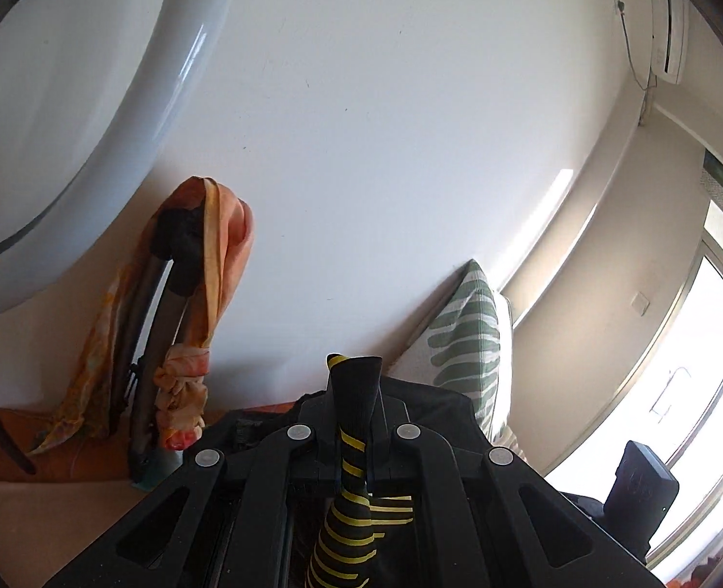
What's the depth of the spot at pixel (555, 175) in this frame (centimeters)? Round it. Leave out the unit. 69
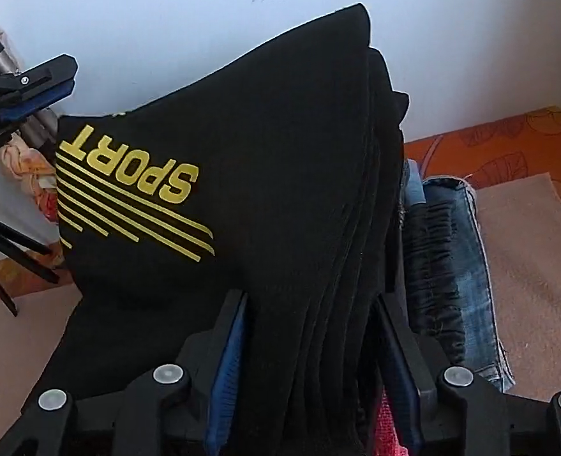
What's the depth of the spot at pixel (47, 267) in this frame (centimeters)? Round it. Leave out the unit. 49
